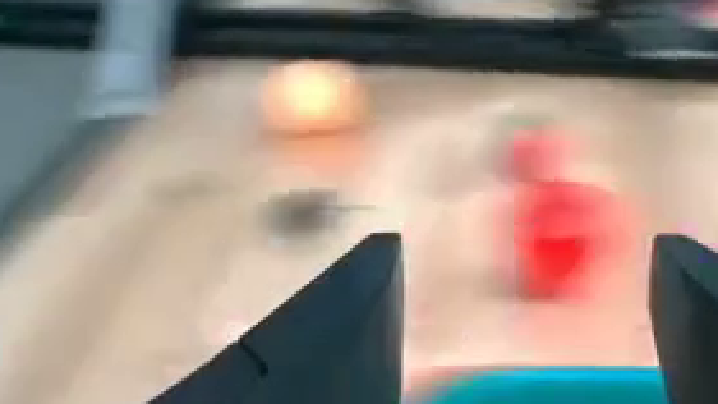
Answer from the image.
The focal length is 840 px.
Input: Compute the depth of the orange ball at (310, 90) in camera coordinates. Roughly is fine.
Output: About 24 in from the camera.
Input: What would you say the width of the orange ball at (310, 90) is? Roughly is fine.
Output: Maybe 2 in.
